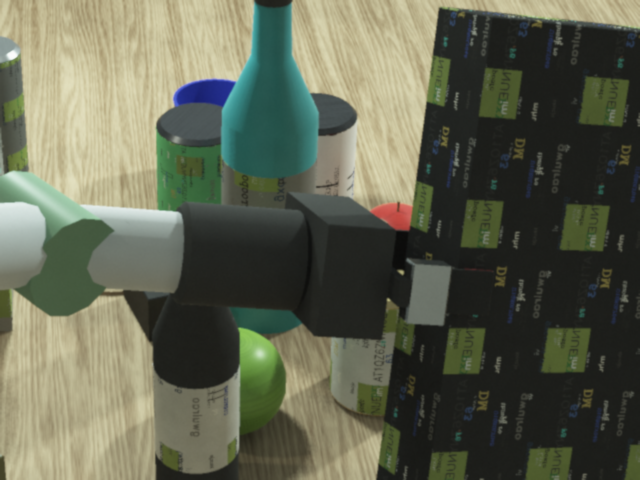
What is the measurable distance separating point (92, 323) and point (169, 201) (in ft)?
0.466

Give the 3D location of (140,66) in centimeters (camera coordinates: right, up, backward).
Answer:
(-19.1, 18.4, -174.8)

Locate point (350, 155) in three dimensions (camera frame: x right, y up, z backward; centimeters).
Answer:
(2.7, 7.5, -145.6)

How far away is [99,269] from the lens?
82.9 cm

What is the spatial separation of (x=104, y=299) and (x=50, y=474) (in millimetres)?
223

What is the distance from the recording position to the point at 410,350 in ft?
2.914

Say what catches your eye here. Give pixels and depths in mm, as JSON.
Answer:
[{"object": "bottle", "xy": [196, 392], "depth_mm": 1111}]

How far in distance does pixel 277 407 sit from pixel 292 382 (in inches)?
3.01

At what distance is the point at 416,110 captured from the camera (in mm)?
1689

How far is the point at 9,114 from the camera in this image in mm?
1495

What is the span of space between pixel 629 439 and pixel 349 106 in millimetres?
604

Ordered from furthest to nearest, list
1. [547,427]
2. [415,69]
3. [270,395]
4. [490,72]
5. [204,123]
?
[415,69] > [204,123] > [270,395] > [547,427] > [490,72]

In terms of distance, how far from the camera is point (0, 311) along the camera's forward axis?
1.336 metres

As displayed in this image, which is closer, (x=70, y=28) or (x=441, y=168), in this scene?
(x=441, y=168)

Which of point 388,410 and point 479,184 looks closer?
point 479,184

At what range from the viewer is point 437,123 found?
0.869m

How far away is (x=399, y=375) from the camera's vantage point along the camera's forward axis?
2.946 feet

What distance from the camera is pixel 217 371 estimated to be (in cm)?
110.7
